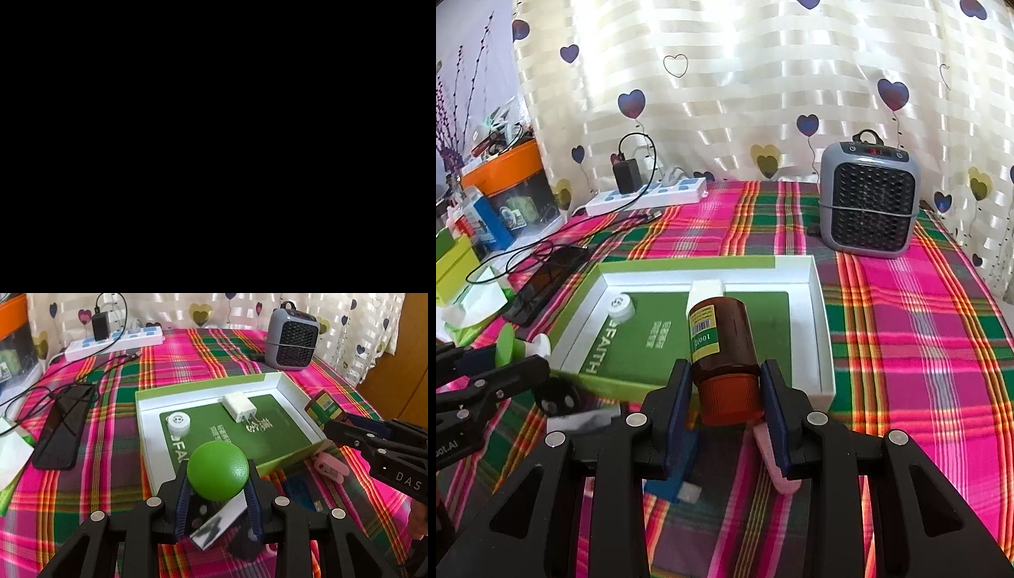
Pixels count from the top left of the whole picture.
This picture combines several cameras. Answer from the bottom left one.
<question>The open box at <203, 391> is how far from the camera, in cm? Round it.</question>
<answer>The open box at <203, 391> sits about 27 cm away.</answer>
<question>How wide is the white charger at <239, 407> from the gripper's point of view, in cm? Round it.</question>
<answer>Roughly 5 cm.</answer>
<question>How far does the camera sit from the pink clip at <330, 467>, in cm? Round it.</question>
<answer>Roughly 19 cm.</answer>
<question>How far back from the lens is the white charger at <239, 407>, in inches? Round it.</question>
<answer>Close to 10 in.</answer>
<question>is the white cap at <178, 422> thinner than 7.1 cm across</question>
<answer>Yes</answer>
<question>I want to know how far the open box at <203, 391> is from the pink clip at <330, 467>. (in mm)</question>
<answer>Roughly 201 mm.</answer>
